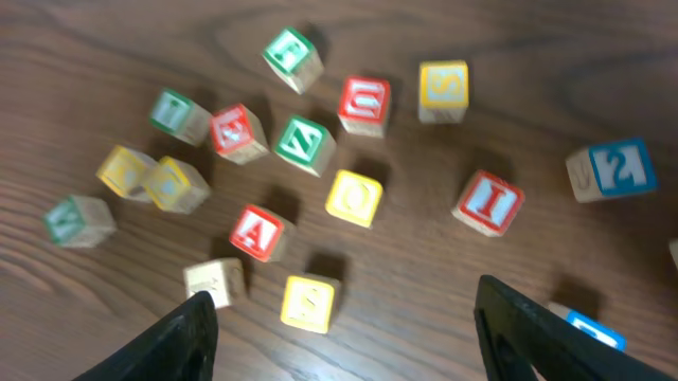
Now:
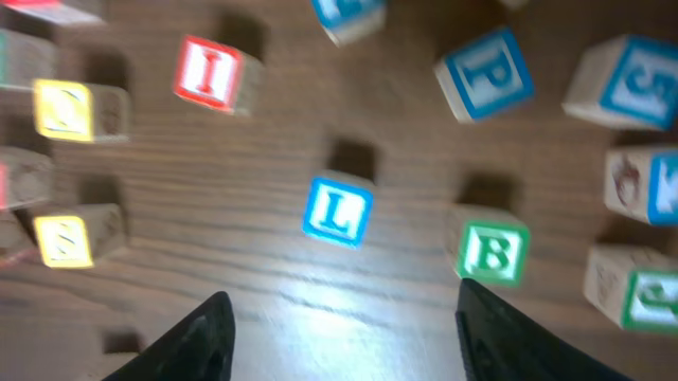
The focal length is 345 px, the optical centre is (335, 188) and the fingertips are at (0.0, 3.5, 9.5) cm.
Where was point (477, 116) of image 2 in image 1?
out of view
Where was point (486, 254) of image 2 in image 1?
out of view
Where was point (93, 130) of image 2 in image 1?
[372, 218]
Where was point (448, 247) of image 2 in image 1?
out of view
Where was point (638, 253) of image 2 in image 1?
out of view
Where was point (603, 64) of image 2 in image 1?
out of view
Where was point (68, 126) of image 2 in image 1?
[352, 210]
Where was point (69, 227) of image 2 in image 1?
[318, 292]
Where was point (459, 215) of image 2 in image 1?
out of view
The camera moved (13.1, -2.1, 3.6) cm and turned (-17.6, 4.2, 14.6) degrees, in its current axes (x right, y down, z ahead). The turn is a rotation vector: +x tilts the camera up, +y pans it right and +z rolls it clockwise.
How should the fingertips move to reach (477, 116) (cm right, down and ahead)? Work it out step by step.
In image 1: out of view, so can't triangulate
Depth by eye ≈ 15.3 cm
Right of the camera = (x - centre x) * depth / focal length = (477 - 335) * 15.3 / 345 = 6.3 cm
Down from the camera = (y - centre y) * depth / focal length = (116 - 188) * 15.3 / 345 = -3.2 cm
Offset = (right, down, depth) - fingertips = (6.3, -3.2, 15.3) - (0.0, 3.5, 9.5) = (6.3, -6.7, 5.8) cm
Is that point where the fingertips would close? no
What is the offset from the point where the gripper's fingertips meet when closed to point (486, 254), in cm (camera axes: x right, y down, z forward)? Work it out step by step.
In image 1: out of view, so can't triangulate
Depth by eye ≈ 16.5 cm
Right of the camera = (x - centre x) * depth / focal length = (486 - 335) * 16.5 / 345 = 7.2 cm
Down from the camera = (y - centre y) * depth / focal length = (254 - 188) * 16.5 / 345 = 3.2 cm
Offset = (right, down, depth) - fingertips = (7.2, 3.2, 16.5) - (0.0, 3.5, 9.5) = (7.2, -0.3, 7.0) cm
Is that point where the fingertips would close? no
